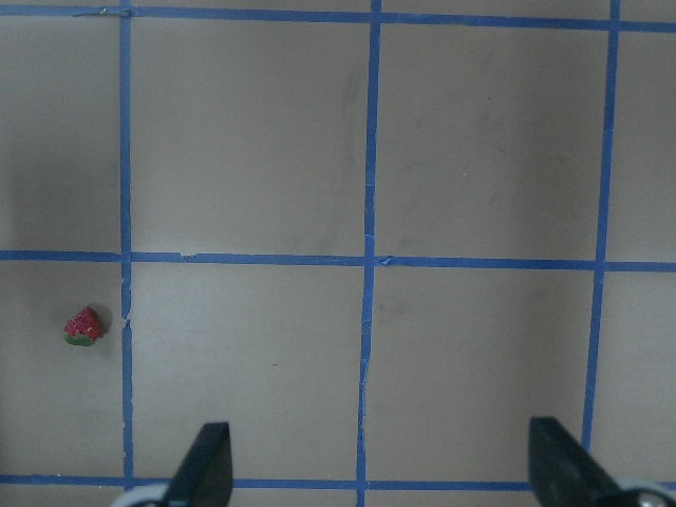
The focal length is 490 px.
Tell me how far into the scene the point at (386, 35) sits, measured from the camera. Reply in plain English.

479 mm.

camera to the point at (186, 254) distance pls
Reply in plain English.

About 491 mm.

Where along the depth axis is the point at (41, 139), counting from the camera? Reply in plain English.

478 mm.

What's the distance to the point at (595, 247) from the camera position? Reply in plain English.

501 mm from the camera.

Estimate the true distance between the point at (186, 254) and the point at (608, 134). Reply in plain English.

It's about 441 mm.

